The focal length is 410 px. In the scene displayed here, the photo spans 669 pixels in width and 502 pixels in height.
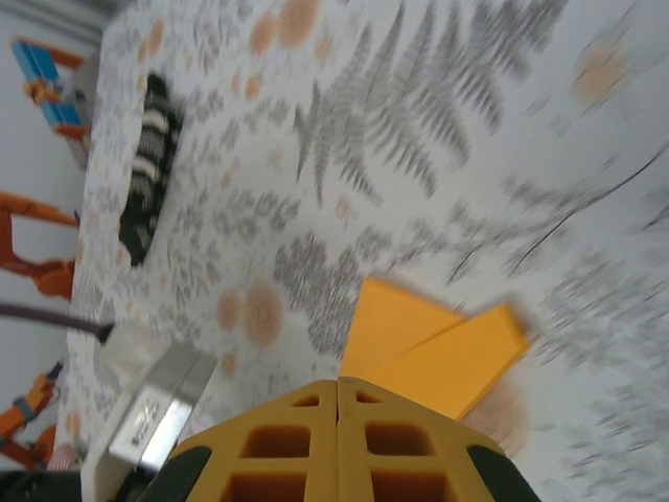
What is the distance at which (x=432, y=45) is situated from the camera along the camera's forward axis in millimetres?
190

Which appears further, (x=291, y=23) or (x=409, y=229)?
(x=291, y=23)

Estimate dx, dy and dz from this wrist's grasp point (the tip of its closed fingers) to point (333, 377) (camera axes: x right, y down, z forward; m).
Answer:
(-0.001, 0.033, 0.123)

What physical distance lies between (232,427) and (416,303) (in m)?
0.124

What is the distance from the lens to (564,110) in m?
0.147

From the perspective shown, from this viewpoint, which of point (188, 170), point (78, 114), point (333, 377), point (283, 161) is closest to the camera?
point (333, 377)

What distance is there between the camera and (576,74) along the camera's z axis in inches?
5.71

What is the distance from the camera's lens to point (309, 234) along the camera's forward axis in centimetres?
24.0

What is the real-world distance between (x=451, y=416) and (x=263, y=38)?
10.68 inches

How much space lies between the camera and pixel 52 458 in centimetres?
60.8

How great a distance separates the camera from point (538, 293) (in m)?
0.148

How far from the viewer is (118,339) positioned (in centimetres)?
19.6

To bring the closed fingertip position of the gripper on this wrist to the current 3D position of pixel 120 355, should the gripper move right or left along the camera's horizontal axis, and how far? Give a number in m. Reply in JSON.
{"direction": "left", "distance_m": 0.101}

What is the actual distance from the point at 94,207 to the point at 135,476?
0.466 m

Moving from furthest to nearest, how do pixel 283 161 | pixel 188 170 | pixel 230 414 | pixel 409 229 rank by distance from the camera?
pixel 188 170, pixel 230 414, pixel 283 161, pixel 409 229

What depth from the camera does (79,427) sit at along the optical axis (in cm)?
53.1

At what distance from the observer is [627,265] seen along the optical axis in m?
0.130

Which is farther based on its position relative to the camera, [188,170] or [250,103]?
[188,170]

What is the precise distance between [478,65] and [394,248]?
8.7 centimetres

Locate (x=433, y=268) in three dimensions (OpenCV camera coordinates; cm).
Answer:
(4.3, 0.8, 18.0)

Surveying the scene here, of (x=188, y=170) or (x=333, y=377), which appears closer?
(x=333, y=377)

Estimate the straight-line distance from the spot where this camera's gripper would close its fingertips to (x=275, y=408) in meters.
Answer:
0.021

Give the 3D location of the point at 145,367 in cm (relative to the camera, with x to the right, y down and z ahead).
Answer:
(-8.1, 5.0, 17.5)

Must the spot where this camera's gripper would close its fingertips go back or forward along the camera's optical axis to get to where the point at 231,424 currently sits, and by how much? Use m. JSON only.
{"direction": "back", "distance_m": 0.022}

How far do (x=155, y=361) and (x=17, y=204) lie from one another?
608mm

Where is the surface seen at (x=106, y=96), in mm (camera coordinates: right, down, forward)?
(-321, -214, 571)
